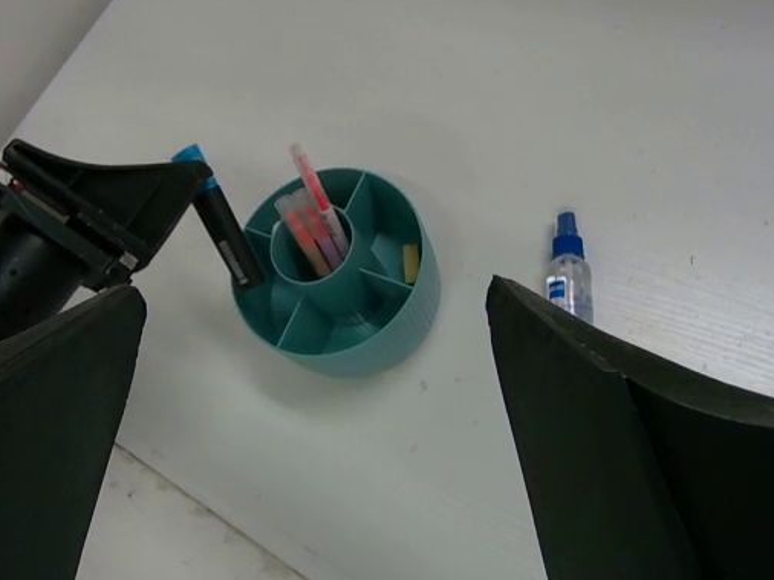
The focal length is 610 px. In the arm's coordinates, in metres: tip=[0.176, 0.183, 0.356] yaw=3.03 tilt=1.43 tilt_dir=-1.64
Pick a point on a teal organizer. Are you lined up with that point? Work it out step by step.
Teal organizer: at (354, 320)
Where the gripper would land, going straight down: (488, 481)
Error right in the image ~ -0.081 m
Error up in the image ~ 0.115 m
Image right, in the arm's axes = (cos(yaw), sin(yaw)) = (cos(3.03), sin(3.03)) = (-0.994, 0.111)
Image up, in the arm's axes = (-sin(yaw), cos(yaw)) = (-0.111, -0.994)
Move = error right * image right + error up * image up = -0.081 * (-0.994, 0.111) + 0.115 * (-0.111, -0.994) = (0.068, -0.123) m
Target = tip + move = (0.176, 0.183) + (0.068, -0.123) = (0.244, 0.060) m
Distance to move = sqrt(0.068**2 + (-0.123)**2) = 0.141 m
Lined up (within 0.02 m)? 0.141 >= 0.02, so no
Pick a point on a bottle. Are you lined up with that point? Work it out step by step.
Bottle: at (568, 273)
Where the gripper would land, going straight down: (488, 481)
Error right in the image ~ 0.080 m
Error up in the image ~ 0.132 m
Image right, in the arm's axes = (cos(yaw), sin(yaw)) = (cos(3.03), sin(3.03)) = (-0.994, 0.111)
Image up, in the arm's axes = (-sin(yaw), cos(yaw)) = (-0.111, -0.994)
Move = error right * image right + error up * image up = 0.080 * (-0.994, 0.111) + 0.132 * (-0.111, -0.994) = (-0.094, -0.122) m
Target = tip + move = (0.176, 0.183) + (-0.094, -0.122) = (0.082, 0.061) m
Distance to move = sqrt((-0.094)**2 + (-0.122)**2) = 0.154 m
Lined up (within 0.02 m)? 0.154 >= 0.02, so no
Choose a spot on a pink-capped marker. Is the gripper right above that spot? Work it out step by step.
Pink-capped marker: at (303, 166)
Where the gripper would land, going straight down: (488, 481)
Error right in the image ~ -0.074 m
Error up in the image ~ 0.174 m
Image right, in the arm's axes = (cos(yaw), sin(yaw)) = (cos(3.03), sin(3.03)) = (-0.994, 0.111)
Image up, in the arm's axes = (-sin(yaw), cos(yaw)) = (-0.111, -0.994)
Move = error right * image right + error up * image up = -0.074 * (-0.994, 0.111) + 0.174 * (-0.111, -0.994) = (0.054, -0.181) m
Target = tip + move = (0.176, 0.183) + (0.054, -0.181) = (0.230, 0.002) m
Distance to move = sqrt(0.054**2 + (-0.181)**2) = 0.189 m
Lined up (within 0.02 m)? 0.189 >= 0.02, so no
